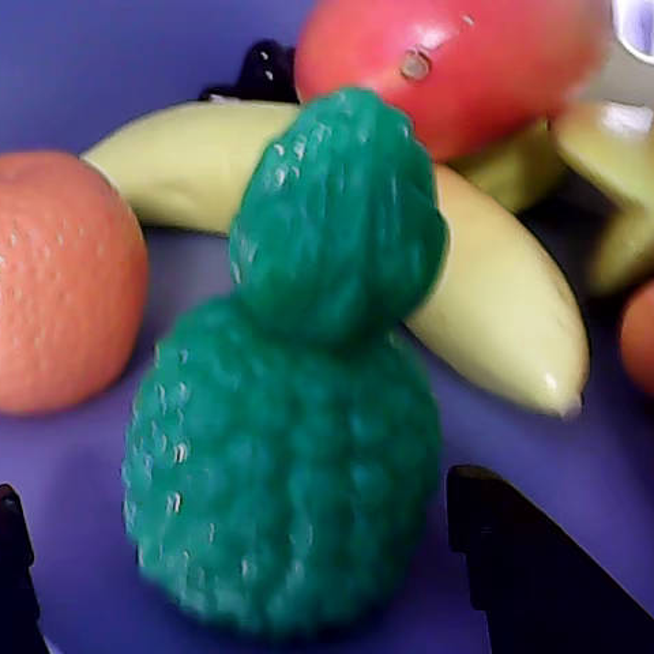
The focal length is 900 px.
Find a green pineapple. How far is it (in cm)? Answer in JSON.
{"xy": [279, 470], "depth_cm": 10.0}
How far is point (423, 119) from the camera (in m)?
0.18
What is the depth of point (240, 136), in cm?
20.2
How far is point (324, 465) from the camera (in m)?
0.10
